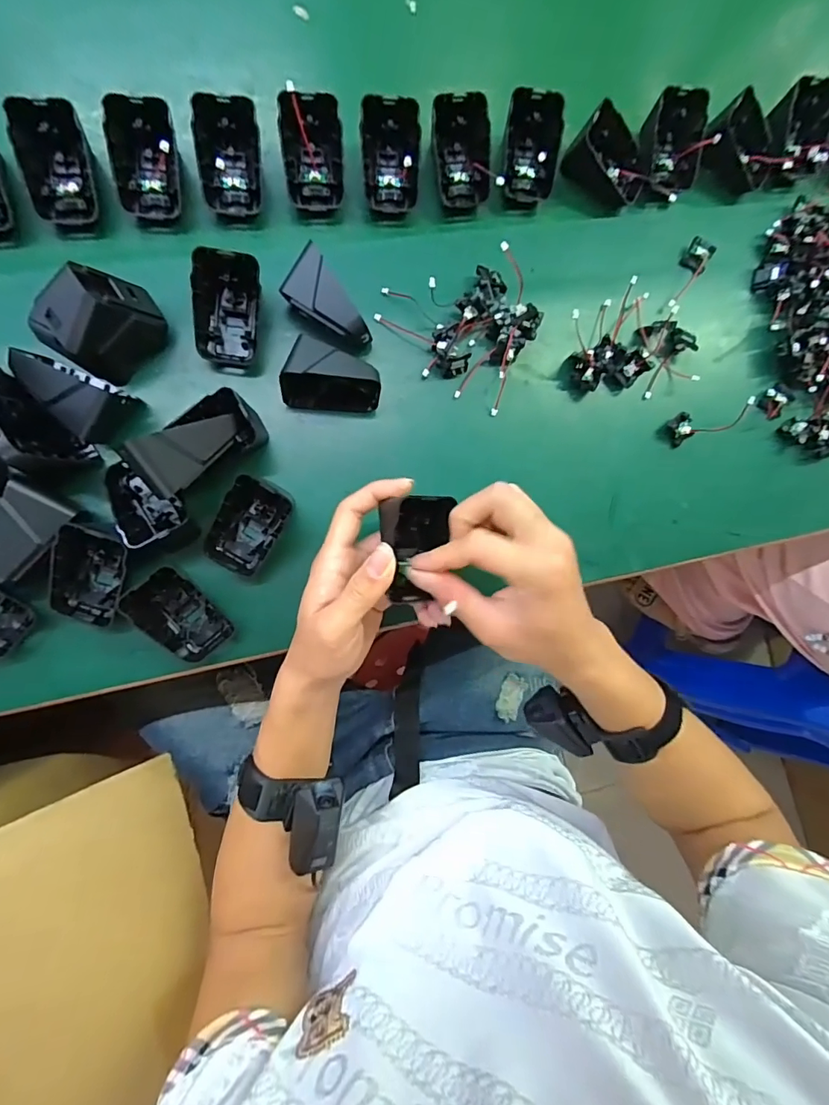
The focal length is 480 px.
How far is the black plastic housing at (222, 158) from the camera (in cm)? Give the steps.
Edge pixels: (222, 96), (233, 222)
Actual size ~ 9.3 cm
Apparent size = sqrt((233 - 222)**2 + (222 - 96)**2) = 126 px
Depth = focal length * actual size / apparent size = 480 * 9.3 / 126 = 35.4 cm
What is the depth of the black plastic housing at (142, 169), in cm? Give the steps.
Edge pixels: (131, 96), (158, 228)
Actual size ~ 9.5 cm
Apparent size = sqrt((158 - 131)**2 + (228 - 96)**2) = 135 px
Depth = focal length * actual size / apparent size = 480 * 9.5 / 135 = 33.8 cm
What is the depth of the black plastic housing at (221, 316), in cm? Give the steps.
Edge pixels: (230, 251), (220, 368)
Actual size ~ 8.3 cm
Apparent size = sqrt((230 - 220)**2 + (368 - 251)**2) = 117 px
Depth = focal length * actual size / apparent size = 480 * 8.3 / 117 = 34.1 cm
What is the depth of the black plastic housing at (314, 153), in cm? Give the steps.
Edge pixels: (308, 92), (314, 218)
Actual size ~ 9.3 cm
Apparent size = sqrt((314 - 308)**2 + (218 - 92)**2) = 126 px
Depth = focal length * actual size / apparent size = 480 * 9.3 / 126 = 35.4 cm
